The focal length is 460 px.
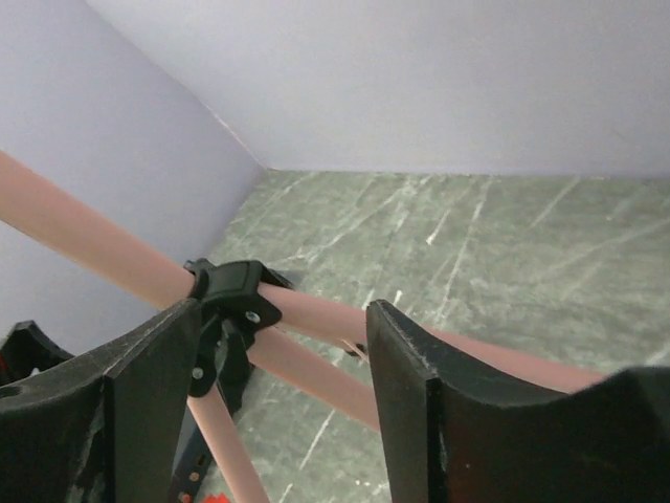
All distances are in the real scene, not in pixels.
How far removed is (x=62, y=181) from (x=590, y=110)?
759 mm

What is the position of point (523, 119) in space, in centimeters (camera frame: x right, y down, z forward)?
(17.2, -12.1, 42.9)

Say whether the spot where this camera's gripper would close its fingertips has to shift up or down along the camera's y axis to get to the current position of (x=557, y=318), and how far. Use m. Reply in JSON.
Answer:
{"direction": "down", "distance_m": 0.035}

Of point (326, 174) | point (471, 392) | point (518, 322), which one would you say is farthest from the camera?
point (326, 174)

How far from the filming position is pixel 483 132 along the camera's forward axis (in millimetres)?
475

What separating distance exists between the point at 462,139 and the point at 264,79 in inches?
11.83

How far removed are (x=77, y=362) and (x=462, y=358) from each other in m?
0.078

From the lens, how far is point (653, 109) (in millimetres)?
349

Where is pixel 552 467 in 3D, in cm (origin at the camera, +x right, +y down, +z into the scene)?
(2.1, 2.1, 4.7)

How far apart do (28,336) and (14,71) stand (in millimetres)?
479

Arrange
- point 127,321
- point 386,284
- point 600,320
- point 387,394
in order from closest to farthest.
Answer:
point 387,394, point 600,320, point 386,284, point 127,321

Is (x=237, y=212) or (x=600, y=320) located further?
(x=237, y=212)

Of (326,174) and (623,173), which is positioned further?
(326,174)

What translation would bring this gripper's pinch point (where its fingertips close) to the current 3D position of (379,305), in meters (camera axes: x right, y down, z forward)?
(0.030, -0.002, -0.014)

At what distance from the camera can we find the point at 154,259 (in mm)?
169

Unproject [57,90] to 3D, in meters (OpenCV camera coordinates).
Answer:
(-0.462, -0.267, 0.714)

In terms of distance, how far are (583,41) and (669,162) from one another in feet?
0.419

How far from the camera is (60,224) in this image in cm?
14.8

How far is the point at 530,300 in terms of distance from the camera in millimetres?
402

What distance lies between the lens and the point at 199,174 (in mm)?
882

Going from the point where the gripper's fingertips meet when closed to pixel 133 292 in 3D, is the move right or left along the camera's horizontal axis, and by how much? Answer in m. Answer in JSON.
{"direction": "left", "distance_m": 0.060}

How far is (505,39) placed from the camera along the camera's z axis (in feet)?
1.204

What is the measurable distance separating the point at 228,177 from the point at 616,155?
2.278 ft

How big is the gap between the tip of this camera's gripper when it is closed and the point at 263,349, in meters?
0.047

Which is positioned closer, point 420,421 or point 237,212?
point 420,421

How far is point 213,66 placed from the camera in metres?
0.692

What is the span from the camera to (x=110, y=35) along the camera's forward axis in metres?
0.751
